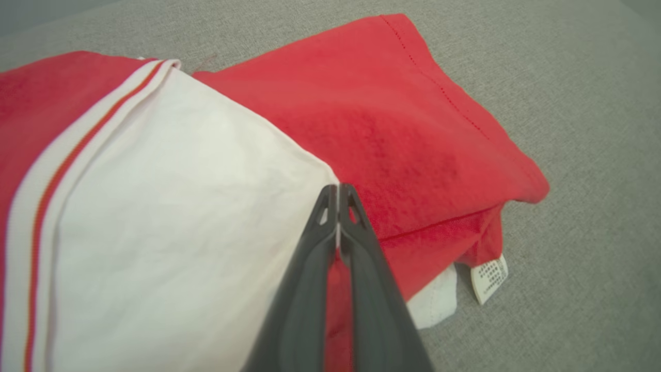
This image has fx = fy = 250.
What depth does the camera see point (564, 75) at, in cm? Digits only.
21.2

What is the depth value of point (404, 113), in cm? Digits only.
11.1

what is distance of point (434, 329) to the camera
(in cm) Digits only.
12.2

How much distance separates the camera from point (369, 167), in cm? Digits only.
10.6

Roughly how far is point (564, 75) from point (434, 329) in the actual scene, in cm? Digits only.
24.4

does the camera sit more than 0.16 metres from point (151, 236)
No.

